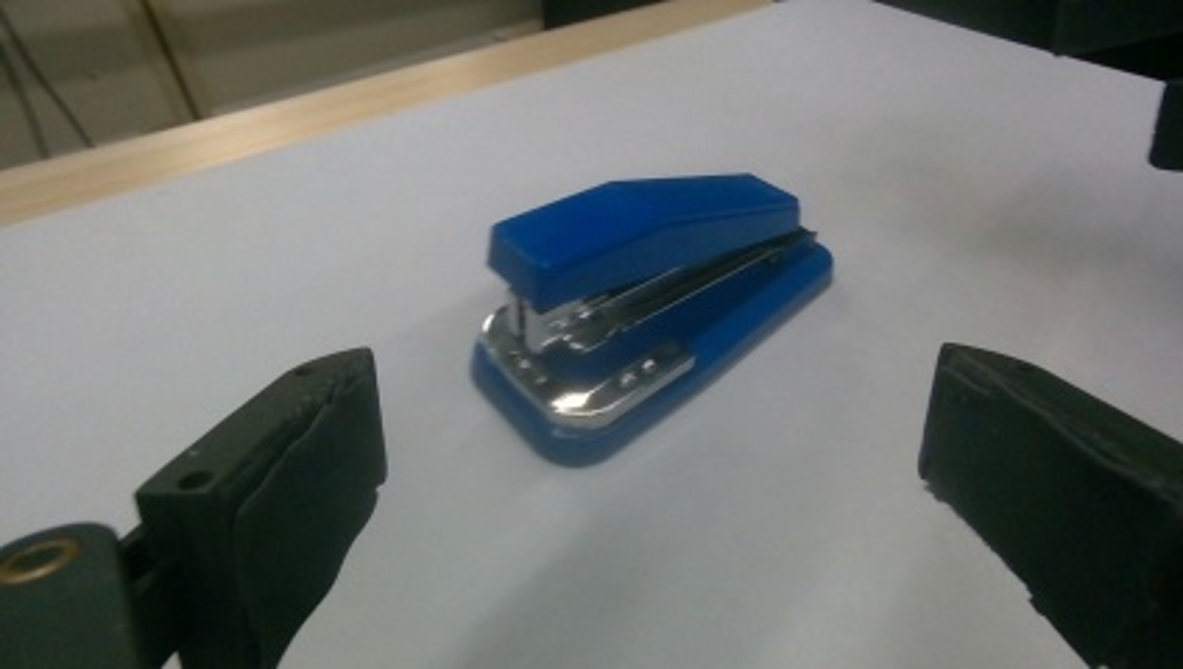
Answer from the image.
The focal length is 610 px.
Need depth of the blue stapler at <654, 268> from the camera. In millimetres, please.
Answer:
165 millimetres
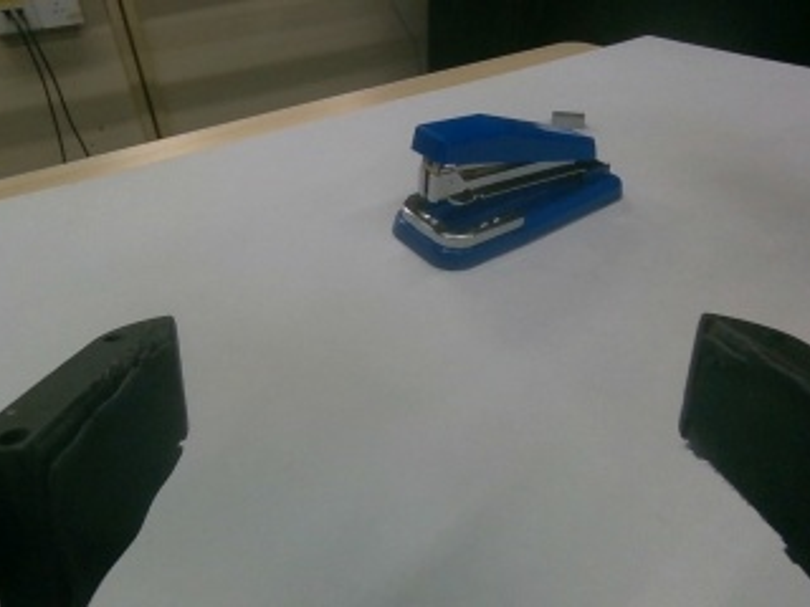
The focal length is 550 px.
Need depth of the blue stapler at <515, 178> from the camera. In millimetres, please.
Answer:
288 millimetres
